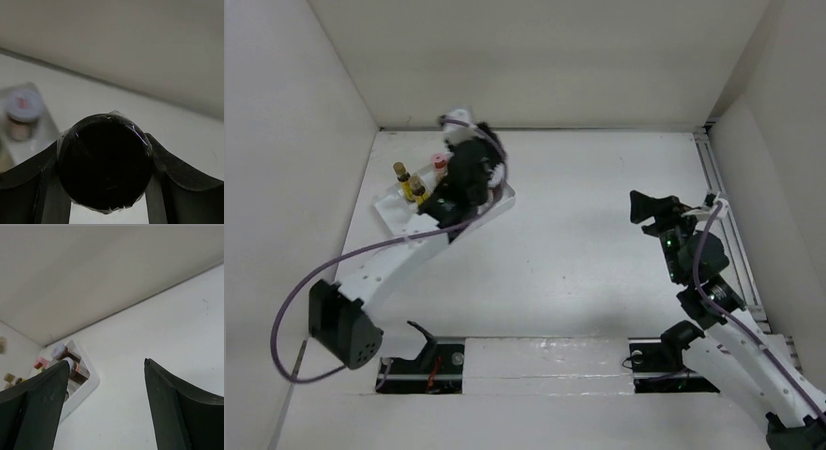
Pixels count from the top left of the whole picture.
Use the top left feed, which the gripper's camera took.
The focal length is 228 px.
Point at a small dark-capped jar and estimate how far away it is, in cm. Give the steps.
Location: (104, 149)
Opposite edges: (91, 115), (119, 209)
Span in the image = sqrt((119 - 91)^2 + (209 - 115)^2) = 98 px
Real span: about 4.7 cm
Distance from the camera = focal length * real span / span in the image = 228 * 4.7 / 98 = 10.9 cm
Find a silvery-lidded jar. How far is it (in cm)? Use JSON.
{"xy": [23, 102], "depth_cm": 38.8}
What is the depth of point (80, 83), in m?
0.578
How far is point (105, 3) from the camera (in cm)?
45.1
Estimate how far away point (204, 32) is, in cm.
49.9
